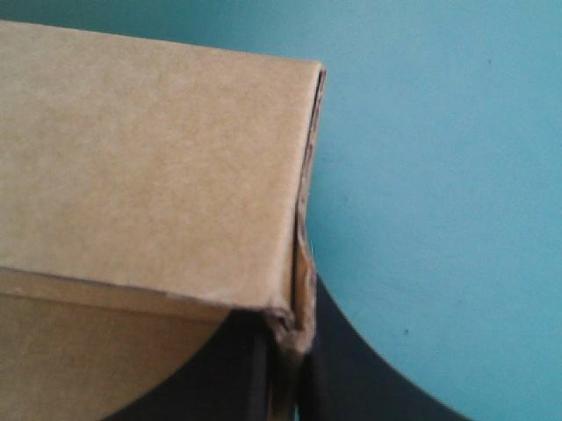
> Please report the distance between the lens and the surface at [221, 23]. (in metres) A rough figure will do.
0.28
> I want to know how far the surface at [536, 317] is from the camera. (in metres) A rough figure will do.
0.25
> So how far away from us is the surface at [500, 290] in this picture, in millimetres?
257
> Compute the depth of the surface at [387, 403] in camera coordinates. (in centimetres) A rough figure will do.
6
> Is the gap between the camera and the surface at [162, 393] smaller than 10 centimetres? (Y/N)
Y.
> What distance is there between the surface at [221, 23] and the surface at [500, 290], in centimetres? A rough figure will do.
23
